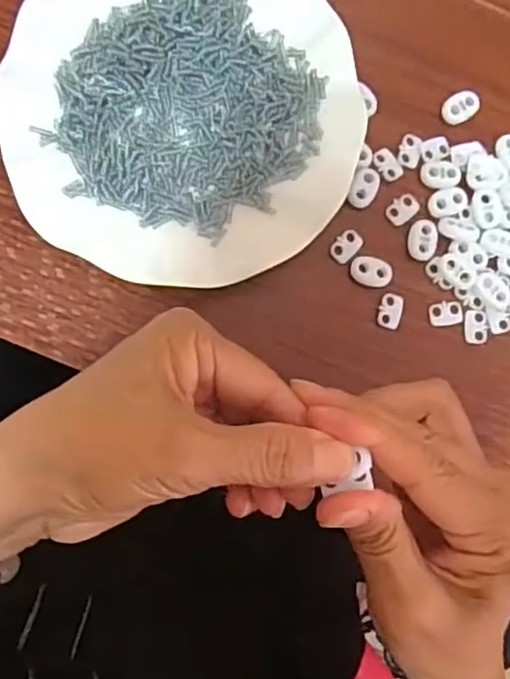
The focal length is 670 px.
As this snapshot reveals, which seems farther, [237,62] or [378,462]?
[237,62]

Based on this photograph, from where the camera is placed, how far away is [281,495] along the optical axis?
24.4 cm

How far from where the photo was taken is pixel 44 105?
1.119 ft

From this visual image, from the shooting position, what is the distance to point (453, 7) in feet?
1.305

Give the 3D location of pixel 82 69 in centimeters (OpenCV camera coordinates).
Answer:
(-9.0, -14.2, 34.5)

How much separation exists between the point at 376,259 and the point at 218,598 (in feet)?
0.726

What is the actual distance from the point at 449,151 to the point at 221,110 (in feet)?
0.432

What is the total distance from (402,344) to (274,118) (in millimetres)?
141

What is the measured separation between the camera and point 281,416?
24.4cm

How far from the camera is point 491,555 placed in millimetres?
236

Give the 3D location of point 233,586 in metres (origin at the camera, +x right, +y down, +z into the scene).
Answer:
(-0.013, 0.151, 0.406)

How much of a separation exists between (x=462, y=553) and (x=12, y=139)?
28.1 centimetres

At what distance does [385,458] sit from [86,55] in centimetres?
25.8

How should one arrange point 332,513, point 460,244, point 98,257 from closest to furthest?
point 332,513, point 98,257, point 460,244

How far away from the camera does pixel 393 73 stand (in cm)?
38.1

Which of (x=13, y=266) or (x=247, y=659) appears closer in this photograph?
(x=13, y=266)

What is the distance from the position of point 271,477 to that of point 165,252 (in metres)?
0.162

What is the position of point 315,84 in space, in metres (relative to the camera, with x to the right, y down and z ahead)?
(0.033, -0.138, 0.361)

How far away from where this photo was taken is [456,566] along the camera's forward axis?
243mm

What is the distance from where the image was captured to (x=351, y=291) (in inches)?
14.40

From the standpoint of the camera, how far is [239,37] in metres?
0.357

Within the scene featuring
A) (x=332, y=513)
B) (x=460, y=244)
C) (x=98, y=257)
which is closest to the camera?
(x=332, y=513)

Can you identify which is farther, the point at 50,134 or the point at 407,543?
the point at 50,134
